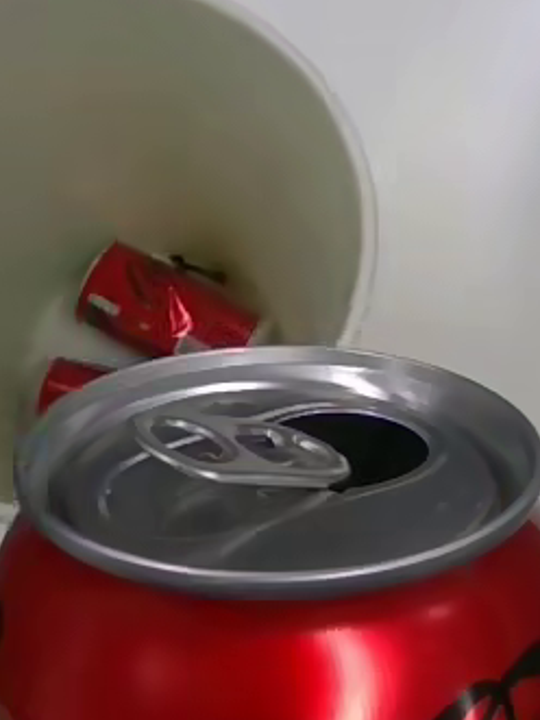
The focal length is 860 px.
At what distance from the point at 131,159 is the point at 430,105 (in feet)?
0.847

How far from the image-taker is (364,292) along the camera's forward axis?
29.2 cm

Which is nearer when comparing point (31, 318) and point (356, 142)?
point (356, 142)

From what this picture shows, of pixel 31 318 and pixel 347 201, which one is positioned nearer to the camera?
pixel 347 201

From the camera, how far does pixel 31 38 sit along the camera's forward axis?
1.122ft

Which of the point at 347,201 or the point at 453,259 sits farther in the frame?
the point at 453,259

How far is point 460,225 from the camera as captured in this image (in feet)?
1.857

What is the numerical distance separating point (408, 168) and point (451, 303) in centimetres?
9.8

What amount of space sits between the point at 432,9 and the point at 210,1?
0.330m

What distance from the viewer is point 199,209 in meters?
0.439

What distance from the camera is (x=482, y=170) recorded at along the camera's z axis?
0.577 meters

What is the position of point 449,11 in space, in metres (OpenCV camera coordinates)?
(0.127, -0.245, 0.608)

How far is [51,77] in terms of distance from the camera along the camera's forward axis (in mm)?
363

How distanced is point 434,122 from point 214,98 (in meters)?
0.259

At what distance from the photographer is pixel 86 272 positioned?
1.530 feet

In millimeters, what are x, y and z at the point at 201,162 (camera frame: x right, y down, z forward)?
(-32, -93, 409)

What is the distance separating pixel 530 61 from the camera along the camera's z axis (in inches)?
23.62
